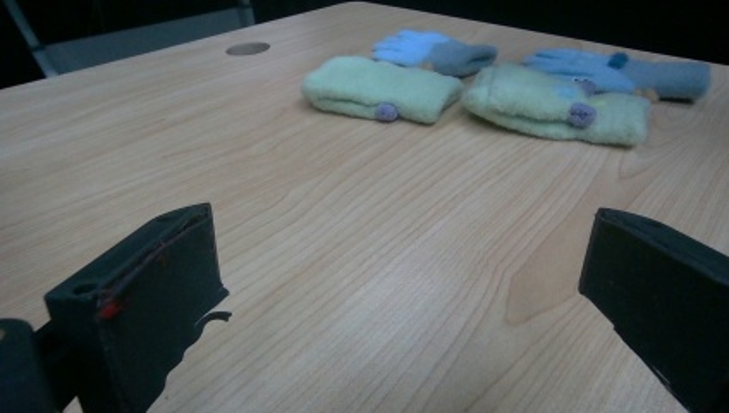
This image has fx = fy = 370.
<question>I need the actual distance from the gloves near (379, 88) to the spot at (215, 114), not the on-screen one. Measure in cm.</question>
<answer>13.1</answer>
<question>Which is the far one, the gloves near (379, 88) or the spot at (569, 260)?</question>
<answer>gloves near (379, 88)</answer>
<question>what depth is the spot at (215, 114) at
Measure in cm.</question>
<answer>29.4</answer>
<question>Ranking the spot at (502, 154) and the spot at (153, 28) by distance from the camera, which comes out farther?</question>
<answer>spot at (153, 28)</answer>
<question>How far is the spot at (423, 57) located from the spot at (569, 260) in cm?</question>
<answer>24.8</answer>
<question>What's the depth to the spot at (423, 57) in cm?</question>
<answer>34.9</answer>
<question>Quick check: how far is the spot at (451, 346) from the spot at (384, 105) in cm?</question>
<answer>18.0</answer>
<question>If I'm looking through this camera, how far away is the spot at (451, 346) in cm?</question>
<answer>13.5</answer>
